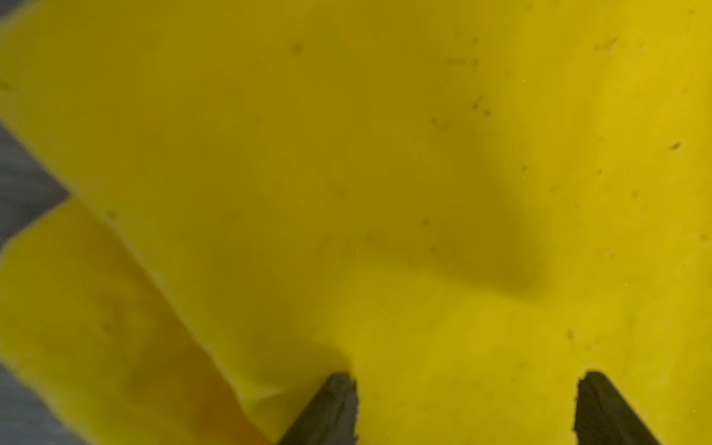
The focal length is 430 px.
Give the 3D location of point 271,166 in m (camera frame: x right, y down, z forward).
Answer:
(-0.017, -0.012, 0.100)

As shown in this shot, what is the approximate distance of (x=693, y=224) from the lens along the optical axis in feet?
0.320

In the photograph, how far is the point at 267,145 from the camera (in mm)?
99

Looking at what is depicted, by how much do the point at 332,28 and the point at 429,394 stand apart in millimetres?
86

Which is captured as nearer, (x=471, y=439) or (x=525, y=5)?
(x=525, y=5)

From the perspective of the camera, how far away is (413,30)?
0.089 metres

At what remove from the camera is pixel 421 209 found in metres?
0.101

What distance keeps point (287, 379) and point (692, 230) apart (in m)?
0.108

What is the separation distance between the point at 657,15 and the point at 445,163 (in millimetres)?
61

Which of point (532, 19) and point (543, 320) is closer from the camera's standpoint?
point (532, 19)

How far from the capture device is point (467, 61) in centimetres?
9.0

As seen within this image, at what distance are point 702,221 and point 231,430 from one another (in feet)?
0.415

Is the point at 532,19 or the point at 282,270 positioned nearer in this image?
the point at 532,19

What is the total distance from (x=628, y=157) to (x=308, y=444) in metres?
0.090

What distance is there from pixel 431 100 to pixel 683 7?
0.065 meters

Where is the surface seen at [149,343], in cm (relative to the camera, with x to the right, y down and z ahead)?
(-4.2, 2.3, 11.1)

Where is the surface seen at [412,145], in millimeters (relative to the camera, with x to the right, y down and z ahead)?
(13, -17, 97)

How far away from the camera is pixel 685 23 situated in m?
0.083

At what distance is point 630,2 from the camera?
8.1cm

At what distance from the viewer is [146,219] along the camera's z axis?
4.04 inches

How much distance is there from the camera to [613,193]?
96 millimetres
